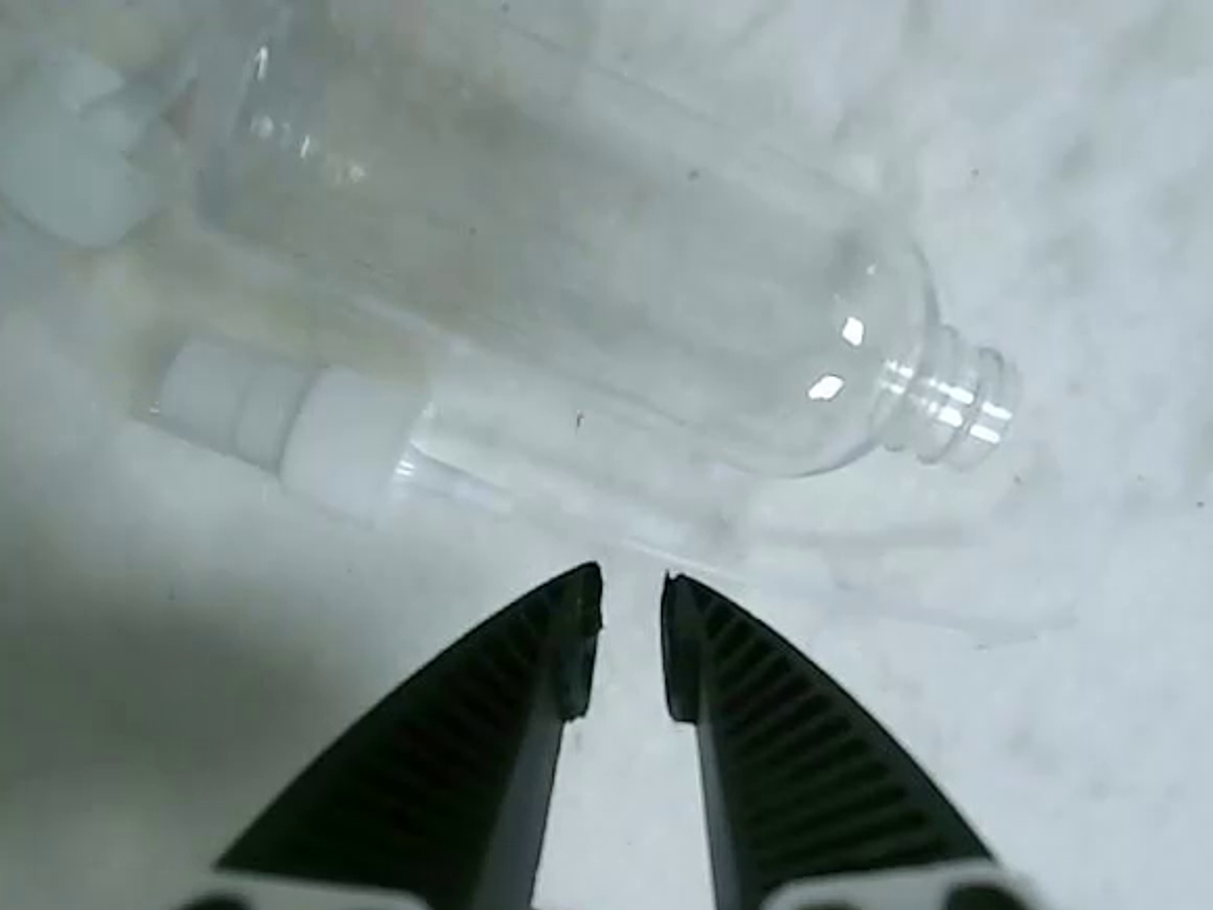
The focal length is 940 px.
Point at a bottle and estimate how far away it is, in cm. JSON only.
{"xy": [477, 183], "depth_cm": 15.6}
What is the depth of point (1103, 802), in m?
0.199
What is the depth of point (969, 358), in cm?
16.9
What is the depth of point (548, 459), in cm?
17.2
